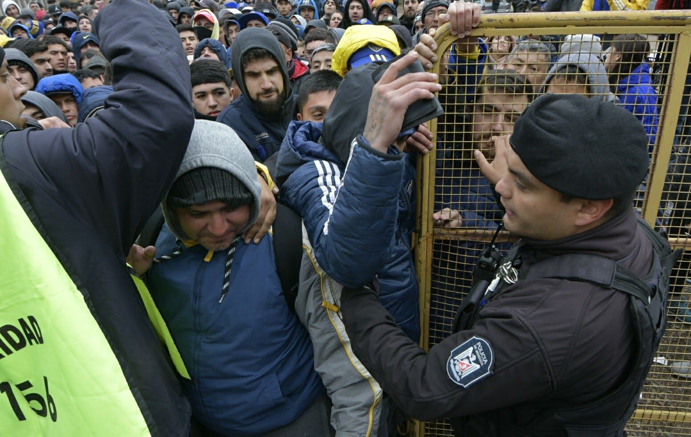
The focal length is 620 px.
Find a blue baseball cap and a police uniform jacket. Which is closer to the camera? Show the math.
Blue baseball cap: at (370, 56), depth ≈ 233.2 cm
Police uniform jacket: at (513, 342), depth ≈ 116.6 cm
Comparison: 116.6 < 233.2
Closer: police uniform jacket
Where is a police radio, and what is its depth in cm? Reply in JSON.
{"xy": [488, 261], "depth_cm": 153.5}
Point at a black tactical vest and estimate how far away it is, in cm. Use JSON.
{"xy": [643, 330], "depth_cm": 116.9}
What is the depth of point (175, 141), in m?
1.16
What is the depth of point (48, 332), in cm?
104.1
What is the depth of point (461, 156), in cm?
176.2
